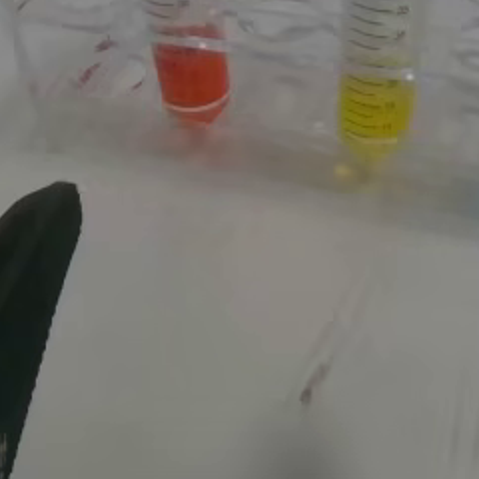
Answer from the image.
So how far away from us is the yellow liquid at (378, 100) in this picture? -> about 22.6 cm
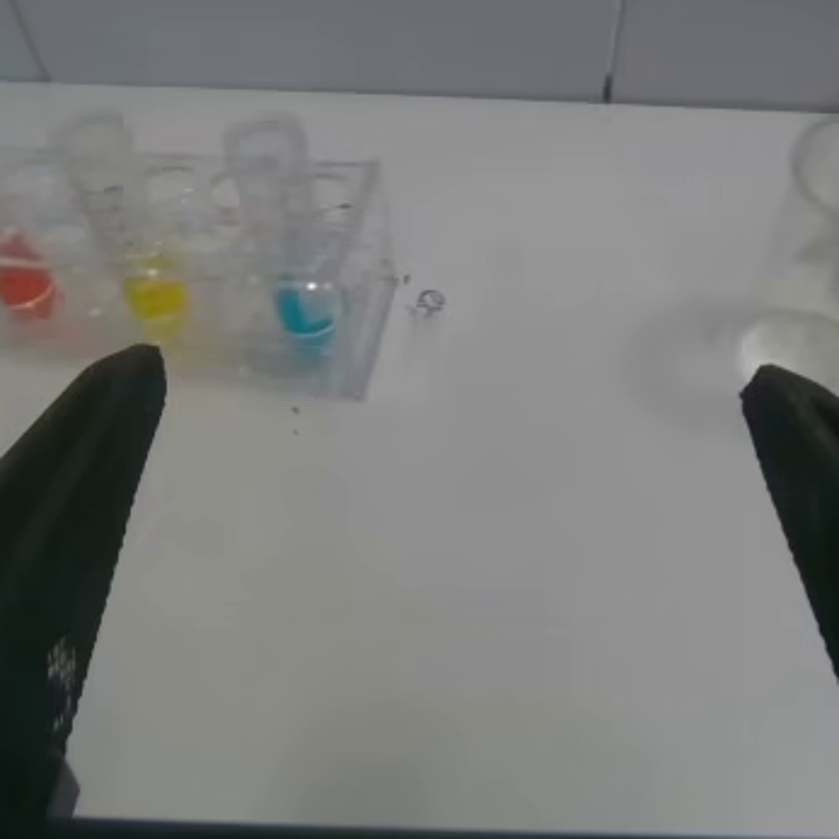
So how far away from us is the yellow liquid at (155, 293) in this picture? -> about 35.3 cm
